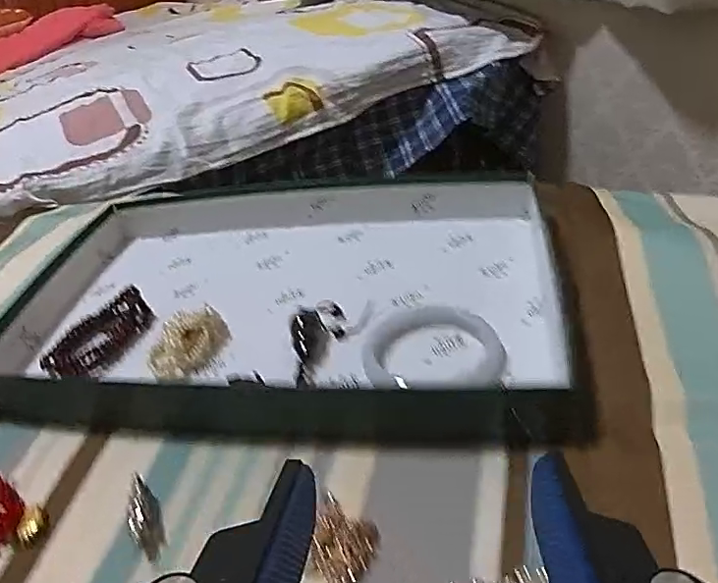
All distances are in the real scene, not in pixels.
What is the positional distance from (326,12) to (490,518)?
110.2 cm

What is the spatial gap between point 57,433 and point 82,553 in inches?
3.37

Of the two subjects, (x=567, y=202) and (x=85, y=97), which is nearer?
(x=567, y=202)

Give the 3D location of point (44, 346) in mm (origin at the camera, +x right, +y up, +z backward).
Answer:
(-206, -33, -354)

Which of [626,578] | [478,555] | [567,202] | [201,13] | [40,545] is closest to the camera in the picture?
[626,578]

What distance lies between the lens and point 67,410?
0.925 ft

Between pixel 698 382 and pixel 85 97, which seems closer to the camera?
pixel 698 382

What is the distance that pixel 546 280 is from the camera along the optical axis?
318 millimetres

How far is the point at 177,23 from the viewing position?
1.580m

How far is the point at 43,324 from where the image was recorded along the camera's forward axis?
0.365 m

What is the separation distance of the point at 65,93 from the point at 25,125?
0.153 metres

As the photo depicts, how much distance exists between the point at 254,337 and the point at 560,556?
26.1 centimetres

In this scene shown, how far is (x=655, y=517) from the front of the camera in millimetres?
197

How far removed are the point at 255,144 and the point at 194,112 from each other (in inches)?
3.98

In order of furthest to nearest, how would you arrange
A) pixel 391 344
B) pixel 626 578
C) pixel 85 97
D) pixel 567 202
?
pixel 85 97 → pixel 567 202 → pixel 391 344 → pixel 626 578

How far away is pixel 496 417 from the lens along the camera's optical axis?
235mm

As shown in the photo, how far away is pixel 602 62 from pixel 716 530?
0.862 meters

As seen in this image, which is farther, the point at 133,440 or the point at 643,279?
the point at 643,279

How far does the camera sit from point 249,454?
0.260 meters

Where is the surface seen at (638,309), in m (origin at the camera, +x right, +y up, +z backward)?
(0.152, -0.009, -0.303)

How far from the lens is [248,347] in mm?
326

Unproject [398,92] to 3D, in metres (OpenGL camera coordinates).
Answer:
(0.054, 0.296, -0.861)

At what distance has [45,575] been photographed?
210 millimetres
